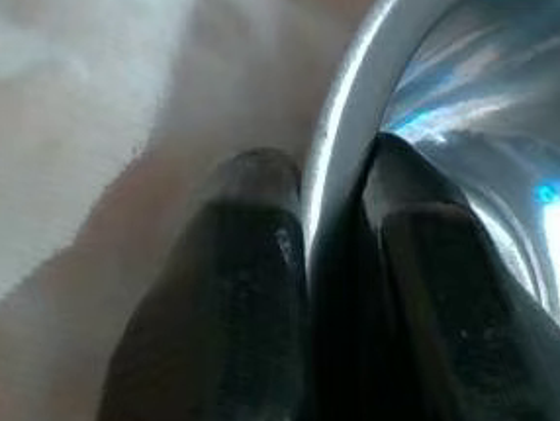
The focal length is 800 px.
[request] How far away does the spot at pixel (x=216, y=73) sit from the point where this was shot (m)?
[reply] 0.14 m
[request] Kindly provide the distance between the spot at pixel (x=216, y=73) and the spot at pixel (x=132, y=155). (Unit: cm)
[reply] 2 cm
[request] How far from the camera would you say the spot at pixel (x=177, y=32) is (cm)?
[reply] 14 cm
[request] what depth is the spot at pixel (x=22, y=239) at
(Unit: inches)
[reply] 4 in
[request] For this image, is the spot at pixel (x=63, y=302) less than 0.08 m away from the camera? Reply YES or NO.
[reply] NO
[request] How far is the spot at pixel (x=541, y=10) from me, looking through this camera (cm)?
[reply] 13 cm
